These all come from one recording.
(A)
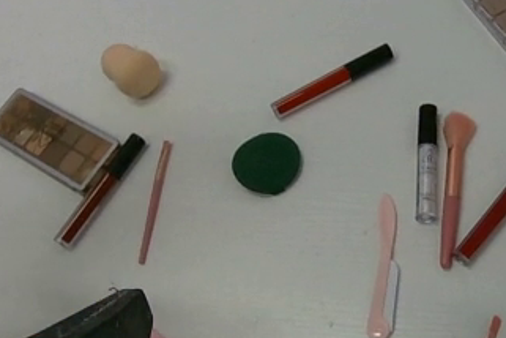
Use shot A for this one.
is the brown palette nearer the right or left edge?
Left

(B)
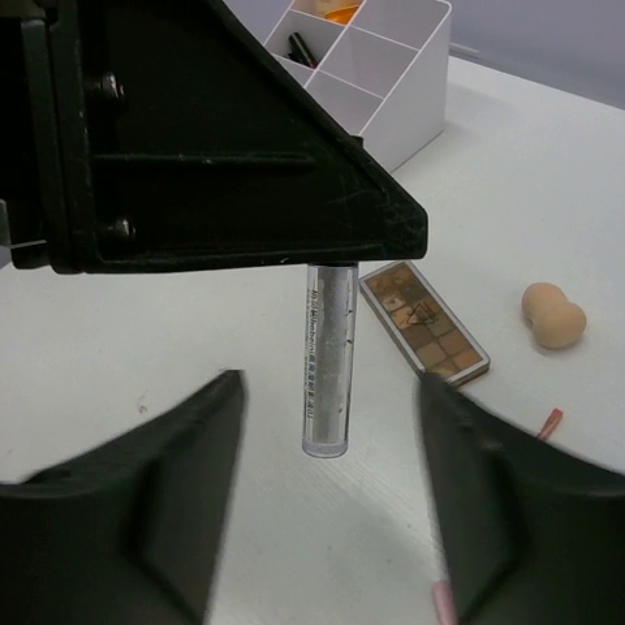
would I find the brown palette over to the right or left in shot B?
Right

